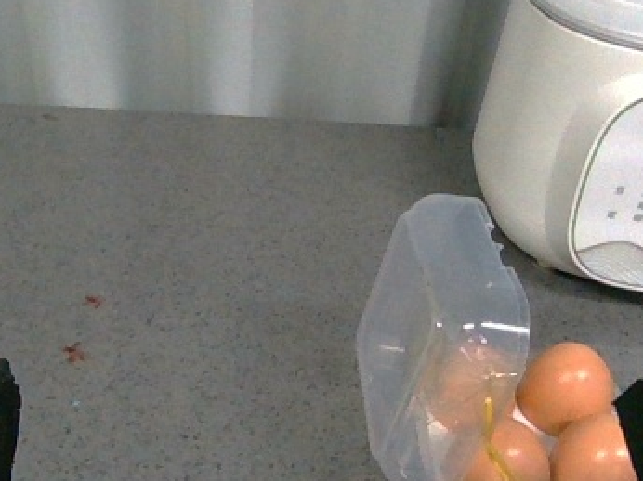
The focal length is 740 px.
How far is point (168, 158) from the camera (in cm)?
63.6
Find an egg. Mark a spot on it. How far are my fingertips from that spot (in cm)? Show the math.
Where the fingertips would meet: pixel (318, 388), depth ≈ 10.2 cm
Egg: pixel (565, 387), depth ≈ 33.3 cm
Forward = object depth - fingertip depth = 33.3 - 10.2 = 23.1 cm
Right of the fingertips ≈ 13.2 cm
Down from the fingertips ≈ 4.9 cm
Straight-line distance = √(forward² + right² + down²) = √(23.1² + 13.2² + 4.9²) = 27.1 cm
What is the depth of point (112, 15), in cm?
65.4
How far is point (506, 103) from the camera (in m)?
0.478
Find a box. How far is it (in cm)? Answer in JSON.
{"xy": [446, 322], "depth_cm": 25.6}
